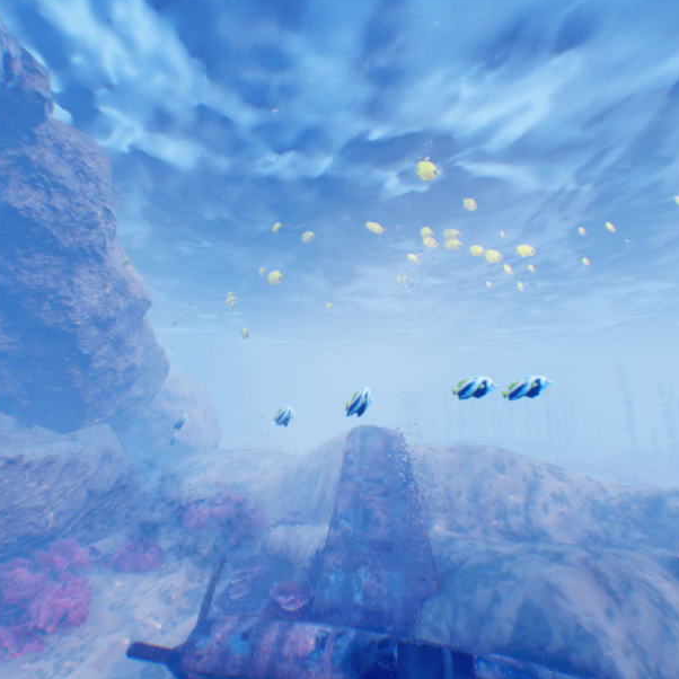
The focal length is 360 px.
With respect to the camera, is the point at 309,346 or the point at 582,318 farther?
the point at 309,346

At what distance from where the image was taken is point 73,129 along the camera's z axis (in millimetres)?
10736

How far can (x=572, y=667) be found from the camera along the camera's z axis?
5.17 meters

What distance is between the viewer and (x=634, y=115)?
1019 cm

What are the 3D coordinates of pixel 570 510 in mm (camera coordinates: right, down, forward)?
(6180, 4578, 9844)

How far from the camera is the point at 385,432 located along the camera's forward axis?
37.7 ft

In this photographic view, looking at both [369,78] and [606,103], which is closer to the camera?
[369,78]

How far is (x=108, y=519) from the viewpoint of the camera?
12.0 m

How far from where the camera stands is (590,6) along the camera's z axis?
24.3 feet

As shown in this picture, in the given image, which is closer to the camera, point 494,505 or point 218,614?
point 218,614

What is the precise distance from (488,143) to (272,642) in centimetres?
1360

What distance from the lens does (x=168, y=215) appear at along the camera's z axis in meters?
16.0

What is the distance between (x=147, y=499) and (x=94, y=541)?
3636 mm

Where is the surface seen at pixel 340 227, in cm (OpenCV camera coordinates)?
(1, -527, 1687)

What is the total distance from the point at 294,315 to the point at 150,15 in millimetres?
27277

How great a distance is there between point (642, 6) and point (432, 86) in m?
4.21

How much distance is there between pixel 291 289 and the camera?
26426mm

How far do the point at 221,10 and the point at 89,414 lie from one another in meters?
12.9

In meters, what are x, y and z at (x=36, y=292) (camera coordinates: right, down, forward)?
(-8.93, -1.39, 10.45)

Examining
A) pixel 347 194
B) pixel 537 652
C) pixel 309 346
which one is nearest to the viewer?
pixel 537 652

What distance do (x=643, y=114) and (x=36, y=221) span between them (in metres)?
17.1

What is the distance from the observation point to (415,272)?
22600 mm

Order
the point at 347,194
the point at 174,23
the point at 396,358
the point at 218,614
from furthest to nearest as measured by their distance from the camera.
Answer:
the point at 396,358, the point at 347,194, the point at 174,23, the point at 218,614
